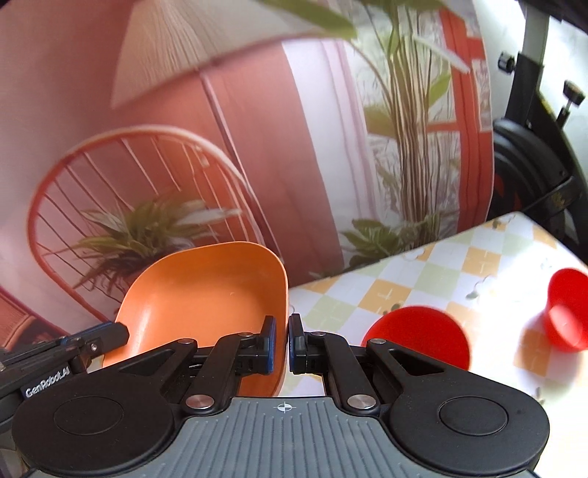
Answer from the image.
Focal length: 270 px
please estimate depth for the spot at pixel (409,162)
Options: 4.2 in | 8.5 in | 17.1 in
17.1 in
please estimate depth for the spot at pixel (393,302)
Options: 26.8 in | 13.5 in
13.5 in
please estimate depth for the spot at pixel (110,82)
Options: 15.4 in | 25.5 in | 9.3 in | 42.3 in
9.3 in
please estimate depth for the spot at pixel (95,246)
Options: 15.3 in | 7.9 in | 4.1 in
15.3 in
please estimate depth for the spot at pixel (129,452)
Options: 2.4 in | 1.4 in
1.4 in
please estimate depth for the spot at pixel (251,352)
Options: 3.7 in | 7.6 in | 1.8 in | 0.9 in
3.7 in
